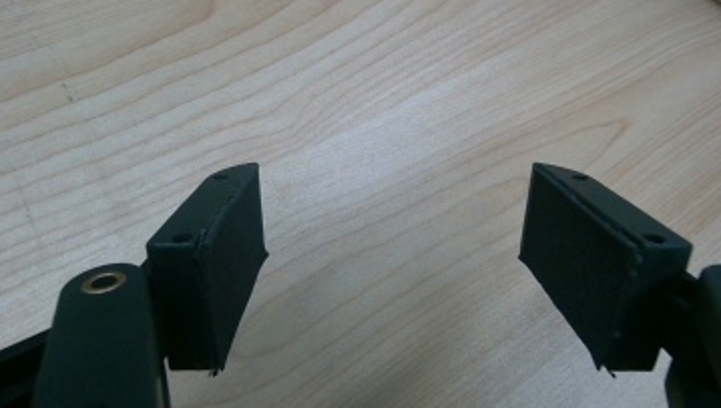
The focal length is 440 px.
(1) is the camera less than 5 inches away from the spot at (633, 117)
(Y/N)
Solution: N
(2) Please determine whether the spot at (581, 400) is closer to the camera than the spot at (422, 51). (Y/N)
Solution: Y
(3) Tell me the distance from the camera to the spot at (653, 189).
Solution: 5.8 inches
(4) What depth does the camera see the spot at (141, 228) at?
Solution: 4.9 inches
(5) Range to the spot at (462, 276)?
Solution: 5.0 inches
